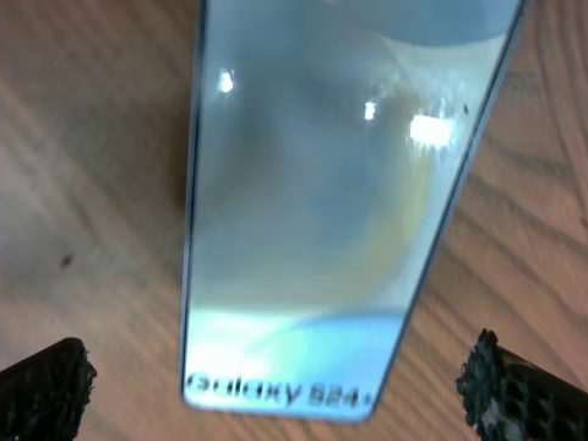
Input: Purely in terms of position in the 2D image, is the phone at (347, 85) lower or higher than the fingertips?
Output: higher
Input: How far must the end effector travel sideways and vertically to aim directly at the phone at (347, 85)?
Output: 17 millimetres right / 59 millimetres up
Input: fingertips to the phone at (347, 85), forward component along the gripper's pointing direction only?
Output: 35 millimetres
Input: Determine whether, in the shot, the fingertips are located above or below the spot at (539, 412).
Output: above
